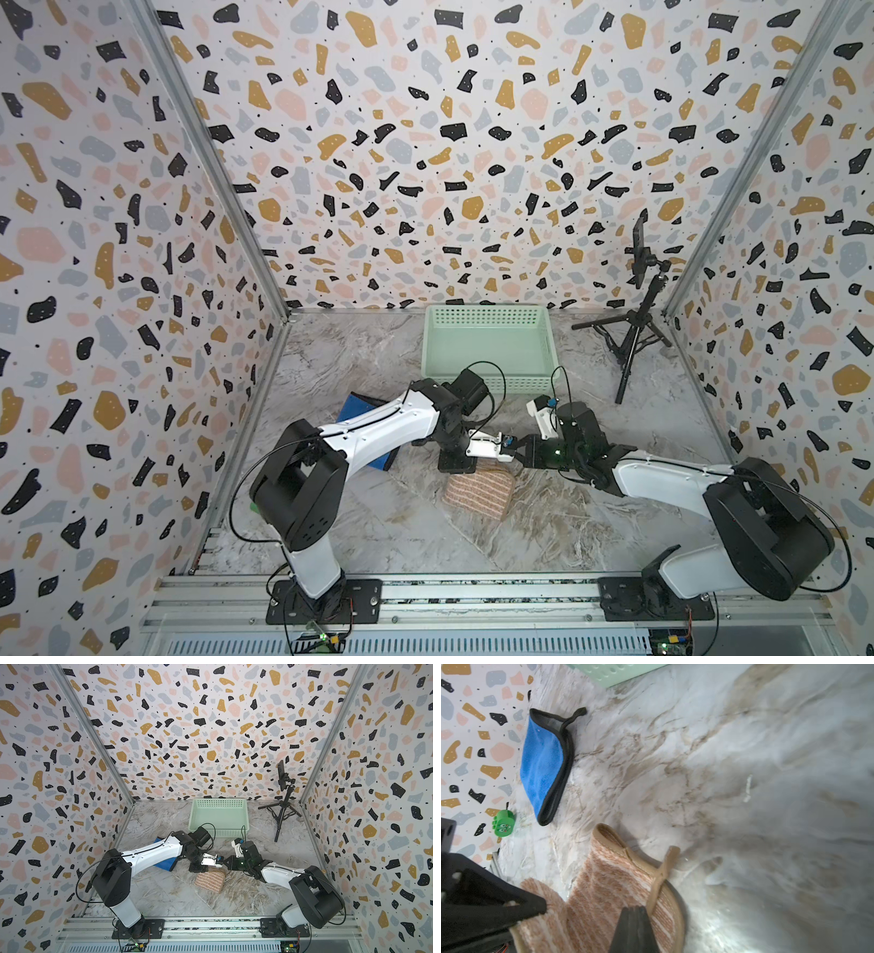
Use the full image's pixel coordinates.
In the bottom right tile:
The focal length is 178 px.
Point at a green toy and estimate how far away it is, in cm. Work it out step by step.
Location: (504, 826)
Edge pixels: (498, 837), (507, 809)
Size in the image = √((507 − 498)² + (837 − 809)²) = 29 px
Actual size ≈ 7.3 cm
Depth = focal length × actual size / size in the image = 178 × 7.3 / 29 = 44.8 cm
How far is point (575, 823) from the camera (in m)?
0.263
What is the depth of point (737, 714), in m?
0.128
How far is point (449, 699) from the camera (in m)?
0.469
